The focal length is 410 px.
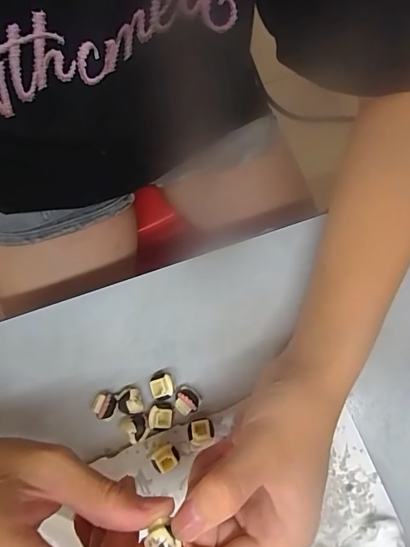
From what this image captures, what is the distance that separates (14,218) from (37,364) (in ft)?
0.73

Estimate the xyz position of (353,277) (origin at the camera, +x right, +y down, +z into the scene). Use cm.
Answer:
(8.6, 0.2, 23.4)

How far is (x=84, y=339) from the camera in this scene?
0.28 metres

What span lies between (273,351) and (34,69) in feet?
0.82

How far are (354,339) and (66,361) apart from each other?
0.18 m

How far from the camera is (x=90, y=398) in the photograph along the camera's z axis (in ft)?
0.89

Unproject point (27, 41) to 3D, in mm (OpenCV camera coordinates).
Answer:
(-111, -145, 255)

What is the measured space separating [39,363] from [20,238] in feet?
0.69

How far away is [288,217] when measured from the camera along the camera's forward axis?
0.52 meters

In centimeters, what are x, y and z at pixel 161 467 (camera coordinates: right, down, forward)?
(-2.6, 11.6, 25.2)

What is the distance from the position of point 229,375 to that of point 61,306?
4.94 inches

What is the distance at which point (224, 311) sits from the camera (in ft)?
0.94

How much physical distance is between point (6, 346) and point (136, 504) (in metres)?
0.15

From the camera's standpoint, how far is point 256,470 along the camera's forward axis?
0.578ft

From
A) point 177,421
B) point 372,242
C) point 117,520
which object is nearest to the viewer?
point 117,520

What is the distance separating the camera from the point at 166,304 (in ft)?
0.94

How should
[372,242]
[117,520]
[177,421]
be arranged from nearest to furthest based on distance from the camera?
[117,520] < [372,242] < [177,421]

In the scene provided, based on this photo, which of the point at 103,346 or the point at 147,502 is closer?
the point at 147,502

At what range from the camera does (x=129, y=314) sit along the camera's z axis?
0.29 m

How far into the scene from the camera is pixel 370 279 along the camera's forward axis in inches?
9.11

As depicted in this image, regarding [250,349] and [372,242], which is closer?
[372,242]

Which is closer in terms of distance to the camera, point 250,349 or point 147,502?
point 147,502

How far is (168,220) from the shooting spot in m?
0.53
